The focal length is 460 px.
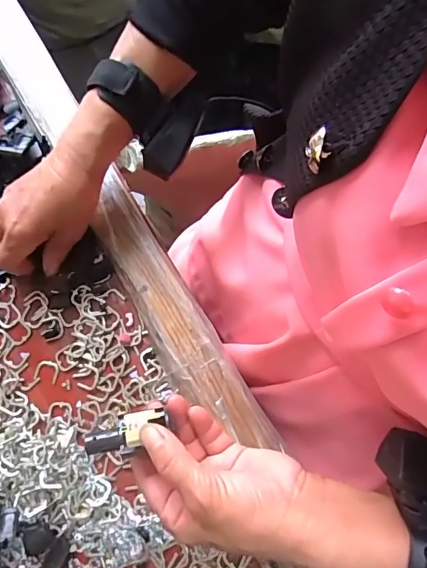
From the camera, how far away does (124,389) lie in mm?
369

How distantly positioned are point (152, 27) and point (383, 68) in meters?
0.211

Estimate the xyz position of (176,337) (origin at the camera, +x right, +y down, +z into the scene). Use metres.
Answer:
(-0.029, 0.043, 0.366)

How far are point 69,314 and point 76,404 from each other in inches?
2.94

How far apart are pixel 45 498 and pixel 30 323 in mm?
138

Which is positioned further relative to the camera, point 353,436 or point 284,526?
point 353,436

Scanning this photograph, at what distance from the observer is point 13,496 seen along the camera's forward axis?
1.130 feet

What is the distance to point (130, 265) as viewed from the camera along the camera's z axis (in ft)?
1.251

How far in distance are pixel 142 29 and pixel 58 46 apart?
3.440ft

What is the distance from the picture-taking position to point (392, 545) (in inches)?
9.38

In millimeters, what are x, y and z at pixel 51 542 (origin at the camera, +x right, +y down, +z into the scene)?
(-119, 190, 334)

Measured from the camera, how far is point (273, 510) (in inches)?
9.55

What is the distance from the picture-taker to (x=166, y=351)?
1.201 ft

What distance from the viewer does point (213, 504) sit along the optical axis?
0.240 metres

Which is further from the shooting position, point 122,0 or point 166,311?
point 122,0

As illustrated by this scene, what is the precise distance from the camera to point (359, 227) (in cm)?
19.7

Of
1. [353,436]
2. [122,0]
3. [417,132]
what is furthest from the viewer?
[122,0]

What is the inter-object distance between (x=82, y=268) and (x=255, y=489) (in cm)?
23.9

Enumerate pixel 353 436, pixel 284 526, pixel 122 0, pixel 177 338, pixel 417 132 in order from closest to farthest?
pixel 417 132 → pixel 284 526 → pixel 353 436 → pixel 177 338 → pixel 122 0

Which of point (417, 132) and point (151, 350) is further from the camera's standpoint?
point (151, 350)

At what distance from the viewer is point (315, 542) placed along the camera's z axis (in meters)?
0.237

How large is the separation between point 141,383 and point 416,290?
0.807 feet

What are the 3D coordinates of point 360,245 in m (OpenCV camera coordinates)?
(0.064, -0.017, 0.197)
